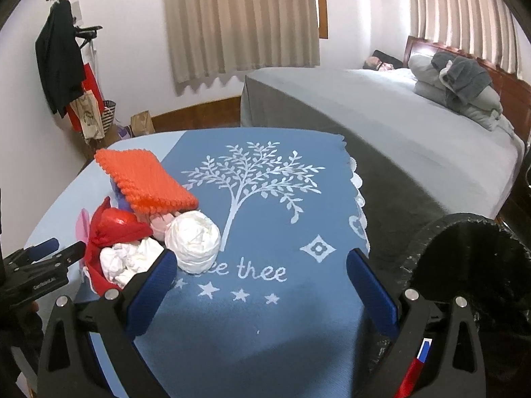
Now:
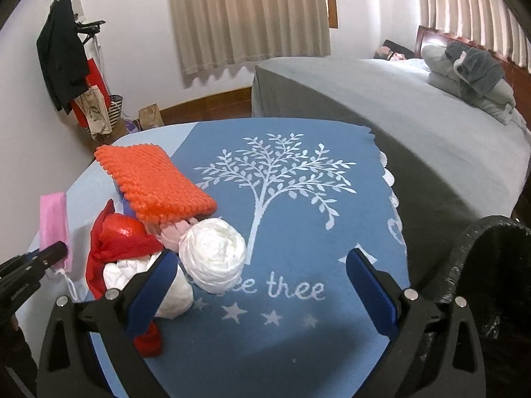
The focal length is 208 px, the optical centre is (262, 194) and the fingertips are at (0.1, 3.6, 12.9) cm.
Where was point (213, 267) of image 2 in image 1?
[192, 249]
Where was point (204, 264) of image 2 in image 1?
[184, 246]
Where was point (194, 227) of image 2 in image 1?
[177, 217]
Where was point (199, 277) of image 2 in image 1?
[180, 258]
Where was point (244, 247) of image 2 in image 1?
[219, 236]
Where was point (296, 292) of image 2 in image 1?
[261, 274]
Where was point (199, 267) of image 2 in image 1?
[180, 249]
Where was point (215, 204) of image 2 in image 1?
[197, 201]
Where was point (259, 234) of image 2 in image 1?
[233, 226]
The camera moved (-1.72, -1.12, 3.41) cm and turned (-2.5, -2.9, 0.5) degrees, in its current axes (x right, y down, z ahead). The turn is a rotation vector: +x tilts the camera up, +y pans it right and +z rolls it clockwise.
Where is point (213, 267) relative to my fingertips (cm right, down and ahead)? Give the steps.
Match in image 1: (192, 249)
Lens distortion: small
Without the rotation = (192, 249) rotated by (2.5, 2.9, -0.5) degrees = (205, 239)
Shift in y = 239 − 267 = -28 px
Pixels from centre = 239 − 194 = 45 px
Depth = (focal length × move down − pixels from centre × move ahead) ÷ shift = (208 × (-1.12) − 45 × 3.41) ÷ (-28) = (-232.96 − 153.45) ÷ (-28) = -386.41 ÷ (-28) = 13.8 cm
Right of the camera ≈ -3.5 cm
Down from the camera ≈ 5.2 cm
Offset = (right, down, depth) − fingertips = (-3.5, 5.2, 13.8) − (0.1, 3.6, 12.9) = (-3.6, 1.6, 0.9) cm
If I closed now, would that point be between the fingertips? maybe
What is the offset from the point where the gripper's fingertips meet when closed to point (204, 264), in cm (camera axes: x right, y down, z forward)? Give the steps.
Match in image 1: (184, 246)
Lens distortion: small
Without the rotation = (184, 246) rotated by (2.5, 2.9, -0.5) degrees = (197, 236)
Shift in y = 236 − 264 = -28 px
Pixels from centre = 236 − 194 = 42 px
Depth = (focal length × move down − pixels from centre × move ahead) ÷ shift = (208 × (-1.12) − 42 × 3.41) ÷ (-28) = (-232.96 − 143.22) ÷ (-28) = -376.18 ÷ (-28) = 13.4 cm
Right of the camera ≈ -4.0 cm
Down from the camera ≈ 4.8 cm
Offset = (right, down, depth) − fingertips = (-4.0, 4.8, 13.4) − (0.1, 3.6, 12.9) = (-4.1, 1.2, 0.5) cm
If I closed now, would that point be between the fingertips? maybe
